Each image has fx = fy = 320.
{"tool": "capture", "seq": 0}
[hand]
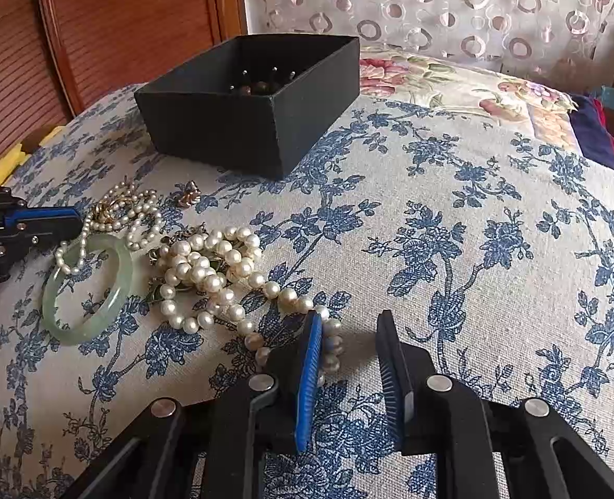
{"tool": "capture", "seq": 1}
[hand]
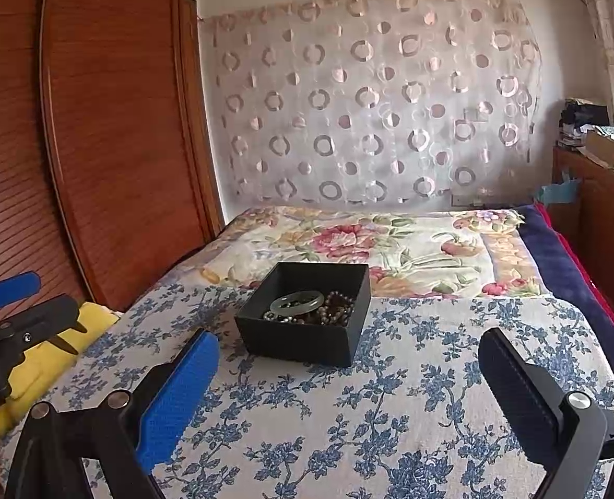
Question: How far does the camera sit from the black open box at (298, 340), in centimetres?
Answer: 32.2 centimeters

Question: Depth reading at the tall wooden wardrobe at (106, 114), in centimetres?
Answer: 87.9 centimeters

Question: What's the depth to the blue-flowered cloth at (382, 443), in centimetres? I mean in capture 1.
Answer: 23.0 centimeters

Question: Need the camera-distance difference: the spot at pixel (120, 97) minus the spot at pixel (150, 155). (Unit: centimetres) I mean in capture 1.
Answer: -20.4 centimeters

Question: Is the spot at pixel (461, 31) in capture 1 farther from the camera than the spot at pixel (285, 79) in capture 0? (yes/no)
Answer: Yes

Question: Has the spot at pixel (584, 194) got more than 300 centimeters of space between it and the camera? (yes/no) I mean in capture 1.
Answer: No

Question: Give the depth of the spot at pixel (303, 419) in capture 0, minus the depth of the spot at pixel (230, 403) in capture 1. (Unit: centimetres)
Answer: -22.7 centimeters

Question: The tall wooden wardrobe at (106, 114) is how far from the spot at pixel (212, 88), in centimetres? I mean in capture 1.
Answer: 146.5 centimeters

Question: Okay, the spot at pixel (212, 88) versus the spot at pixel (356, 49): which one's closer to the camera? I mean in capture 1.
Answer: The spot at pixel (356, 49)

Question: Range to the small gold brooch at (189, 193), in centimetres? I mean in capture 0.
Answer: 18.8 centimeters

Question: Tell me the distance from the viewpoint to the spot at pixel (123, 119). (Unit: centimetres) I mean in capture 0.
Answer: 30.0 centimeters

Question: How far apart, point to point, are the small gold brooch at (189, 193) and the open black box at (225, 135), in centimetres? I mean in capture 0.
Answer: 4.1 centimeters

